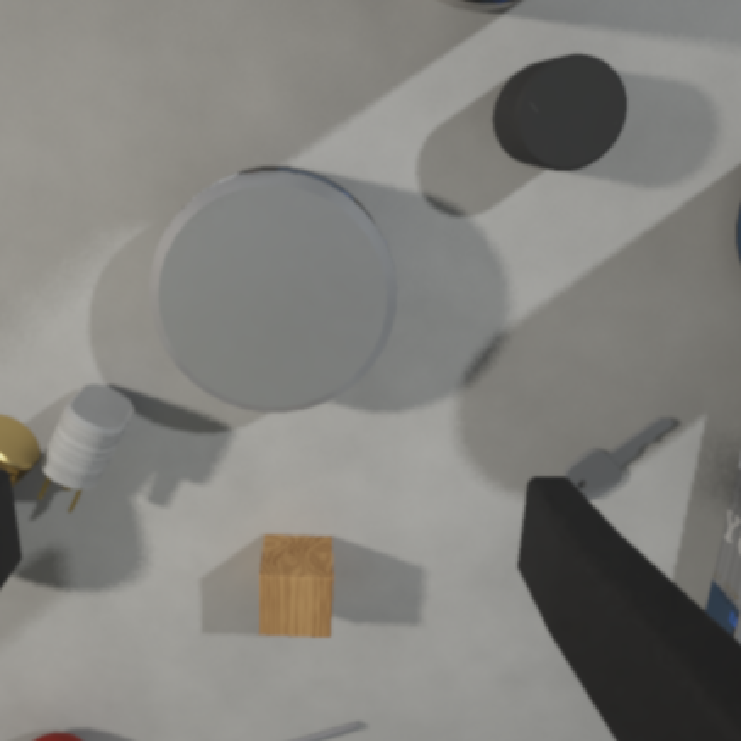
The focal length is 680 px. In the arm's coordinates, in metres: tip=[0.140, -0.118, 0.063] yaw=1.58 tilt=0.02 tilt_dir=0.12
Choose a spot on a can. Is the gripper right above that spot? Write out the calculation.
Can: pixel (273, 290)
Going straight down, the gripper lands at: (287, 339)
Error right in the image ≈ -0.005 m
Error up in the image ≈ 0.017 m
Image right, in the arm's axes = (cos(yaw), sin(yaw)) = (cos(1.58), sin(1.58)) = (-0.009, 1.000)
Image up, in the arm's axes = (-sin(yaw), cos(yaw)) = (-1.000, -0.009)
Move = error right × image right + error up × image up = -0.005 × (-0.009, 1.000) + 0.017 × (-1.000, -0.009) = (-0.017, -0.005) m
Target = tip + move = (0.140, -0.118) + (-0.017, -0.005) = (0.123, -0.123) m
Distance to move = √((-0.017)² + (-0.005)²) = 0.018 m
Lined up (within 0.02 m)? 0.018 < 0.02, so yes
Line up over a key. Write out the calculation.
Key: pixel (607, 463)
Going straight down, the gripper lands at: (287, 339)
Error right in the image ≈ 0.130 m
Error up in the image ≈ -0.063 m
Image right, in the arm's axes = (cos(yaw), sin(yaw)) = (cos(1.58), sin(1.58)) = (-0.009, 1.000)
Image up, in the arm's axes = (-sin(yaw), cos(yaw)) = (-1.000, -0.009)
Move = error right × image right + error up × image up = 0.130 × (-0.009, 1.000) + (-0.063) × (-1.000, -0.009) = (0.062, 0.131) m
Target = tip + move = (0.140, -0.118) + (0.062, 0.131) = (0.202, 0.013) m
Distance to move = √(0.062² + 0.131²) = 0.145 m
Lined up already (within 0.02 m)? 0.145 ≥ 0.02, so no
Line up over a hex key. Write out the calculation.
Hex key: pixel (307, 740)
Going straight down, the gripper lands at: (287, 339)
Error right in the image ≈ 0.007 m
Error up in the image ≈ -0.218 m
Image right, in the arm's axes = (cos(yaw), sin(yaw)) = (cos(1.58), sin(1.58)) = (-0.009, 1.000)
Image up, in the arm's axes = (-sin(yaw), cos(yaw)) = (-1.000, -0.009)
Move = error right × image right + error up × image up = 0.007 × (-0.009, 1.000) + (-0.218) × (-1.000, -0.009) = (0.218, 0.009) m
Target = tip + move = (0.140, -0.118) + (0.218, 0.009) = (0.358, -0.109) m
Distance to move = √(0.218² + 0.009²) = 0.218 m
Lined up already (within 0.02 m)? 0.218 ≥ 0.02, so no
